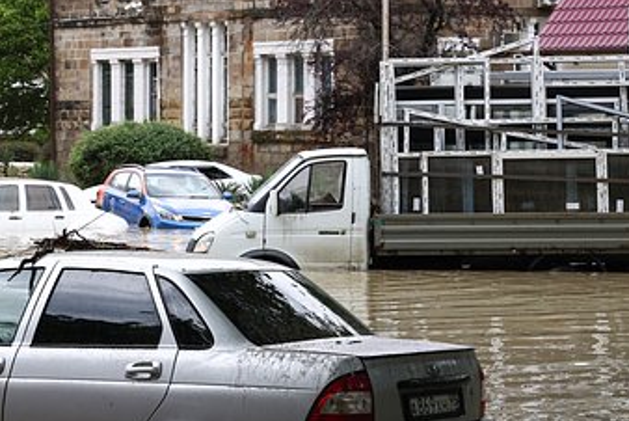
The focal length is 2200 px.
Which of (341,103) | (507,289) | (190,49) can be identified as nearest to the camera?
(507,289)

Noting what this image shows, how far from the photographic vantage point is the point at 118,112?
7724 centimetres

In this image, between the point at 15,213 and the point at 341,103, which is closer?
the point at 15,213

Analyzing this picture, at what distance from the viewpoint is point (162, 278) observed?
1213 centimetres

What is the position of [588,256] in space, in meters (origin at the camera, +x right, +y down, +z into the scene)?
(3.83, 0.64, 30.97)

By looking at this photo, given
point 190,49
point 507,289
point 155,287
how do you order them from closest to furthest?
point 155,287 < point 507,289 < point 190,49

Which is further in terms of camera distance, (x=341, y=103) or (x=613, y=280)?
(x=341, y=103)

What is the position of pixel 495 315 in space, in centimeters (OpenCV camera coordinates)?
(197, 114, 2403)

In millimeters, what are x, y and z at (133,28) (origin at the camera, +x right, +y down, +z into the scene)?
(-6292, -6297, 76112)

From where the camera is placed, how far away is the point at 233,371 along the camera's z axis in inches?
454

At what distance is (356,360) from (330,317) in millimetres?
1245

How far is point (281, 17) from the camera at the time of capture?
61.6 meters

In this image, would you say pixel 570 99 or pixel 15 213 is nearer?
pixel 570 99

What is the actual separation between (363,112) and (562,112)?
27817mm

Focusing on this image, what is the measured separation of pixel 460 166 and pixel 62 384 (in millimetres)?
19853

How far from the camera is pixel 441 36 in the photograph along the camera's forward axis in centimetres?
6368

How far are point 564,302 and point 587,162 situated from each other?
5.51m

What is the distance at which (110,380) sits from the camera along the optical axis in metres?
11.9

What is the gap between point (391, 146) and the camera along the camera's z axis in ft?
105

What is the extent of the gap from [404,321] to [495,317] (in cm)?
116

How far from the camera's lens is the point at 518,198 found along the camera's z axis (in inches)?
1235

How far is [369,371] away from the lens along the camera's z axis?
1138 cm

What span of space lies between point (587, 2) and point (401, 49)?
28.7 ft
